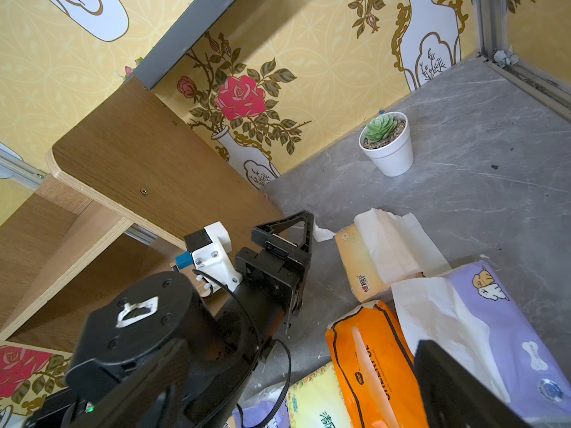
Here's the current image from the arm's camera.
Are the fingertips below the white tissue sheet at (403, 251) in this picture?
yep
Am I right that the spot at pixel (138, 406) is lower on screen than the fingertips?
yep
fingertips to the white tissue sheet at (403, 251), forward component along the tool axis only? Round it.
9 inches
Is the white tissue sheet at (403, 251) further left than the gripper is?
nope
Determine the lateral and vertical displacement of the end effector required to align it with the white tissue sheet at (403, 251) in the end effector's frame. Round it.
right by 6 inches, down by 4 inches
